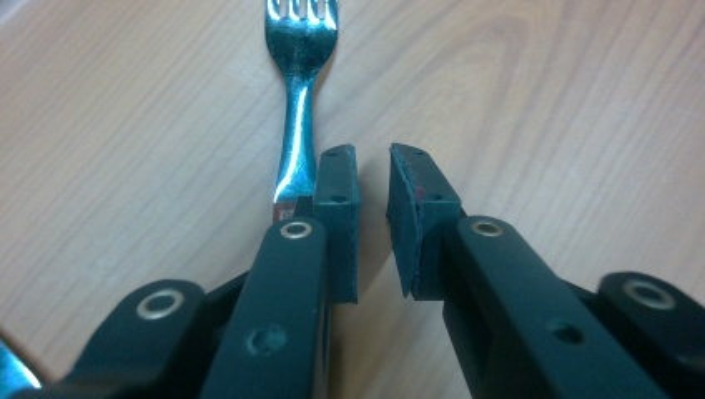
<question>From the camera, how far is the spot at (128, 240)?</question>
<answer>11.8 centimeters</answer>
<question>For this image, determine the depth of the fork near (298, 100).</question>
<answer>12.8 centimeters</answer>
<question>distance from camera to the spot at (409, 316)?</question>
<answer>12.4 centimeters</answer>
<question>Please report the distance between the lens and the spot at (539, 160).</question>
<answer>13.7 centimeters</answer>
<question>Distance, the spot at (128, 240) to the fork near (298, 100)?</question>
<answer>7.4 centimeters</answer>
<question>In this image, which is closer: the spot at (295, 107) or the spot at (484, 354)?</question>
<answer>the spot at (484, 354)</answer>
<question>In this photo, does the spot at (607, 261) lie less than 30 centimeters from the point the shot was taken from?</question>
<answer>yes</answer>
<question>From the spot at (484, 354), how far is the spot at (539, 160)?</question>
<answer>9.7 centimeters</answer>
